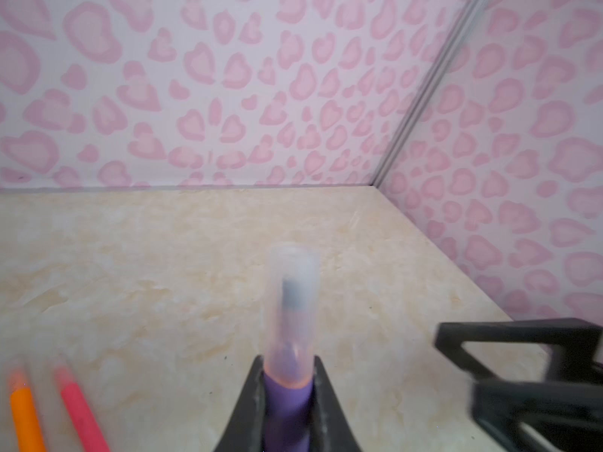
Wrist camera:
(1) Which is nearest the camera out of point x=74, y=386 and point x=47, y=262?
[a] point x=47, y=262 [b] point x=74, y=386
Solution: b
(2) How far away from the viewer does point x=248, y=137 sit?
[a] 320 mm [b] 599 mm
Solution: b
(3) Give me the depth of point x=398, y=342.
[a] 458 mm [b] 749 mm
Solution: a
